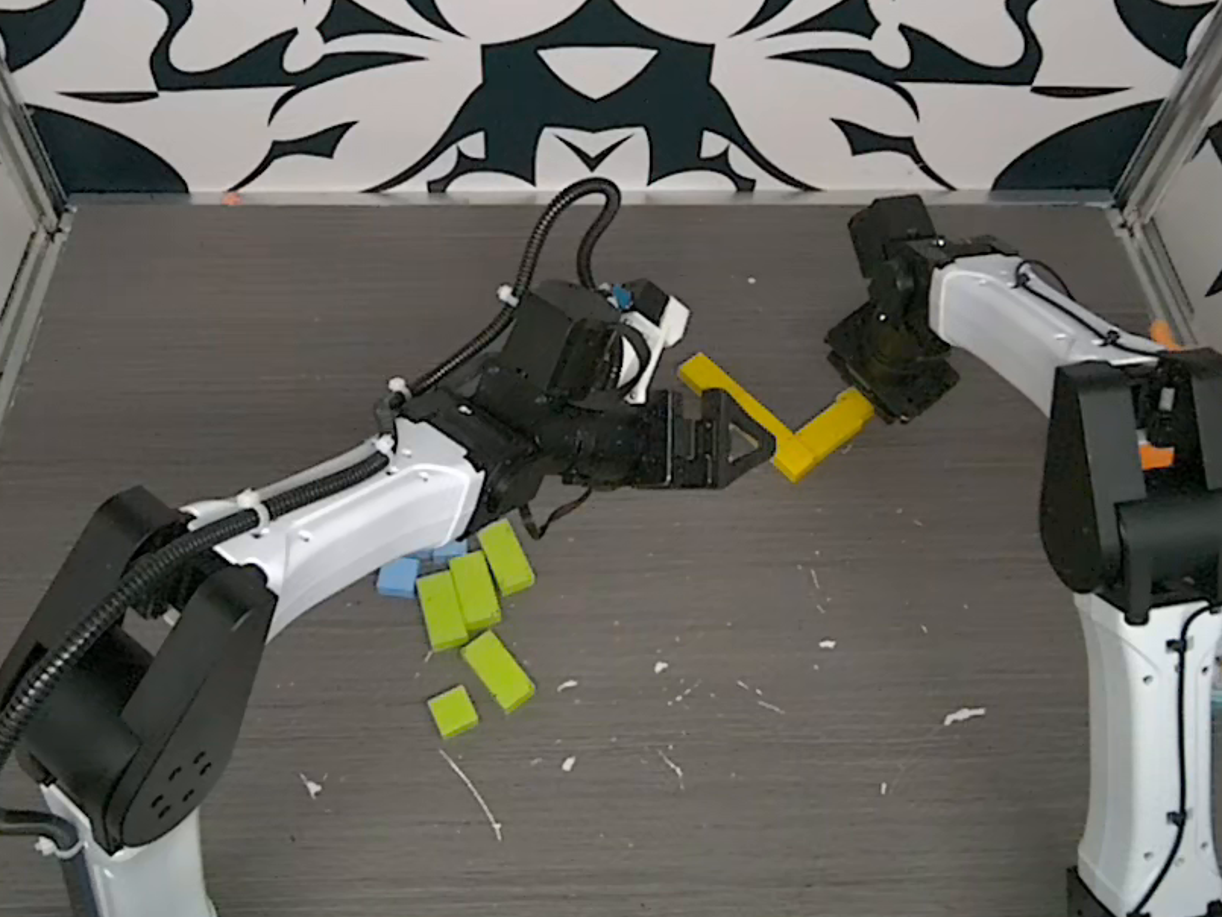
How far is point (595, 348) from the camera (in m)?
0.712
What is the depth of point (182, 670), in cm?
47.4
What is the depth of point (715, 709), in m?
0.891
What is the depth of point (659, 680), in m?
0.905
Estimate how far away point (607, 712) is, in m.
0.884
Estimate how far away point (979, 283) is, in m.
0.763
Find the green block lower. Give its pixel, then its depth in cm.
(488, 658), 90.2 cm
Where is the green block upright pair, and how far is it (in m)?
(456, 603), 0.932 m
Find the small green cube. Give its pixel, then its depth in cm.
(454, 712), 87.7 cm
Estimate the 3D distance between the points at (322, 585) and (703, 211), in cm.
77.9
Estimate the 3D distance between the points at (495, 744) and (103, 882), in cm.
37.1
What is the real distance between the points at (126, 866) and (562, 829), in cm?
38.9
